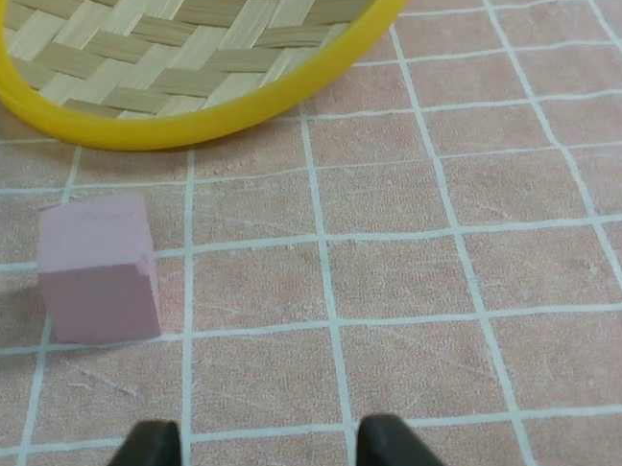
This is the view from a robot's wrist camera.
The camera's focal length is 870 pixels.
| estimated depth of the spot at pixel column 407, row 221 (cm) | 32.2 |
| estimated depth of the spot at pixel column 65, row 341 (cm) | 28.2 |
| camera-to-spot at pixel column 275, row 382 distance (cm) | 26.8 |
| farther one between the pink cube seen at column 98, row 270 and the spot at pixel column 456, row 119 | spot at pixel column 456, row 119 |
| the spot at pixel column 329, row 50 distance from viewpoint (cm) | 34.6 |
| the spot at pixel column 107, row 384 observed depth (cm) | 26.9 |
